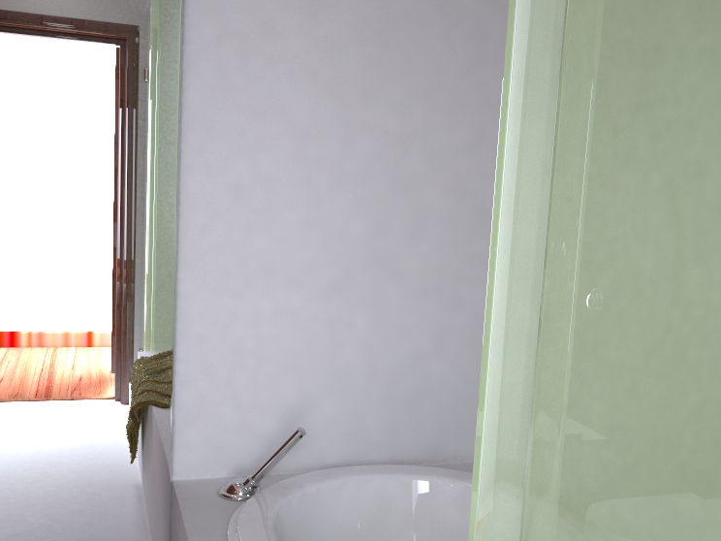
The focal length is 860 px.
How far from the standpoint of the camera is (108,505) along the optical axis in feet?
7.44

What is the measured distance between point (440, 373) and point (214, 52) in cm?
109

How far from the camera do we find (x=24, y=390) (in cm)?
218

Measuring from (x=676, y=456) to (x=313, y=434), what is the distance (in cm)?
206

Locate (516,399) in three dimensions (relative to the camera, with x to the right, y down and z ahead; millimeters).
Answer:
(106, 88, 576)

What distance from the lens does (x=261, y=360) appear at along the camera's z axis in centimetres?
237

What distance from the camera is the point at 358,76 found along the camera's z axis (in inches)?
92.8

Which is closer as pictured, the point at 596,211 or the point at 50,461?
the point at 596,211

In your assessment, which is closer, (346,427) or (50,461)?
(50,461)

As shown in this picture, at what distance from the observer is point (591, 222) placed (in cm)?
51

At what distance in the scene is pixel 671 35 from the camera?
44 centimetres

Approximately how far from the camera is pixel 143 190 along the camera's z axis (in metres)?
2.21

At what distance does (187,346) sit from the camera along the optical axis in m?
2.30

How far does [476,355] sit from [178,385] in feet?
2.86

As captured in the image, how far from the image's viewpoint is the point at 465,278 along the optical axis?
2520 millimetres

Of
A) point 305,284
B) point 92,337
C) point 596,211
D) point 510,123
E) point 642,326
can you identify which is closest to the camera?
point 642,326

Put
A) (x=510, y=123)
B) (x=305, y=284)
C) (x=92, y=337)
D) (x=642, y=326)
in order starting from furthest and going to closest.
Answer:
(x=305, y=284) → (x=92, y=337) → (x=510, y=123) → (x=642, y=326)

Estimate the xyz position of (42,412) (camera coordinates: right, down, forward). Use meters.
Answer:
(-0.80, 0.36, 2.19)

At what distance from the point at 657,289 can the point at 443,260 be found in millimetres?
2047

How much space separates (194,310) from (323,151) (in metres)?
0.55

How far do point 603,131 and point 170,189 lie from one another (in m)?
1.84

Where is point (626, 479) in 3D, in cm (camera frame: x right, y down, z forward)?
(15, 12, 47)
